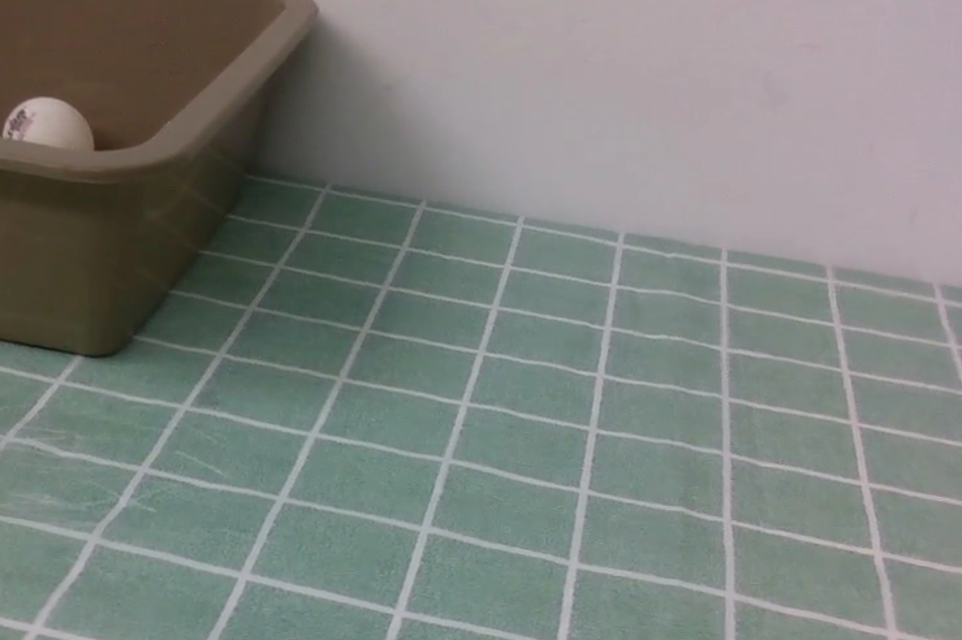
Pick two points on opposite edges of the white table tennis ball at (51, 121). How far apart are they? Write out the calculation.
Real size ≈ 3.6 cm
Edge pixels: (9, 114), (90, 128)
Size in pixels = √((90 - 9)² + (128 - 114)²) = 82 px
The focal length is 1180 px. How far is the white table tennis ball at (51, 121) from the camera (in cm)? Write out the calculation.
Distance from the camera = focal length · real size / size in pixels = 1180 · 3.6 / 82 = 51.8 cm
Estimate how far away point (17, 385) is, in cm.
42.7
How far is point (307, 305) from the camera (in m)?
0.494
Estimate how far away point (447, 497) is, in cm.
39.3
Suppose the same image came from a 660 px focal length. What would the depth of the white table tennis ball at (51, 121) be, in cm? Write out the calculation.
Distance from the camera = focal length · real size / size in pixels = 660 · 3.6 / 82 = 29.0 cm
